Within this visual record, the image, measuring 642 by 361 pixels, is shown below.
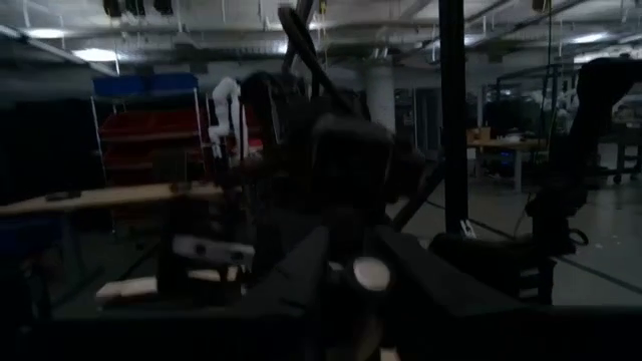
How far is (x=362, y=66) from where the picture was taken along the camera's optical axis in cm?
515.7

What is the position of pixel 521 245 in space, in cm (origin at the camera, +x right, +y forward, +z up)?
(44.0, 71.6, -13.7)

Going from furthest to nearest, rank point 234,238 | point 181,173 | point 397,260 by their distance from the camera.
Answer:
point 181,173
point 234,238
point 397,260

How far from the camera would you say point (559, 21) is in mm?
4557

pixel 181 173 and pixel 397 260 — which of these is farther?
pixel 181 173

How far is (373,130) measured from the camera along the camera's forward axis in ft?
0.607

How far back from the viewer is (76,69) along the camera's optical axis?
12.490ft

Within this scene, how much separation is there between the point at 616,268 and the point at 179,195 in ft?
10.645

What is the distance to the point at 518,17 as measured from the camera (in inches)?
178.26

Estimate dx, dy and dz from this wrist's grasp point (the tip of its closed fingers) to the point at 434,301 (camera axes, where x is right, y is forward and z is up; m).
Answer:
(0.012, -0.047, -0.004)

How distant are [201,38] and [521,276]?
15.473 feet

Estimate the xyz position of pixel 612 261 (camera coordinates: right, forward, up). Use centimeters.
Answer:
(214.7, 238.4, -57.8)

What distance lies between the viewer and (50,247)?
2.704 meters

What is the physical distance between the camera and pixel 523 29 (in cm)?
465.4

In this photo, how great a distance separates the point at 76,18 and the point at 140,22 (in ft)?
2.159

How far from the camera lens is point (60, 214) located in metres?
2.707

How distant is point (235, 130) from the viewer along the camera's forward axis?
8.423ft

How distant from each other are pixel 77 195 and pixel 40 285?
986mm

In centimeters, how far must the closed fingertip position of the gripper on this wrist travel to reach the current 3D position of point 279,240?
6.1

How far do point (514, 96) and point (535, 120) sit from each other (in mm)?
462

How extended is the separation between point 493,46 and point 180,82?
437.8cm

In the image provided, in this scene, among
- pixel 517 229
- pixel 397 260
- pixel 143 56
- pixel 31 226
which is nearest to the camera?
pixel 397 260

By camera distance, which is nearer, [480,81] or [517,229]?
[517,229]

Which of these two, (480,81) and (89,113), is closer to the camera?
(89,113)

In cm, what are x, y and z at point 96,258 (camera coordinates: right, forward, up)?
(-227.5, 323.2, -75.2)

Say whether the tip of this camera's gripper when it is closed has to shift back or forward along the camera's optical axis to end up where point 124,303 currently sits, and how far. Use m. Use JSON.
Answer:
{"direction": "forward", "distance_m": 0.500}

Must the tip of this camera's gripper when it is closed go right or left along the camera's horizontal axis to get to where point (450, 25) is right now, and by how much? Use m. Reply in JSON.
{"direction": "right", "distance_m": 0.226}
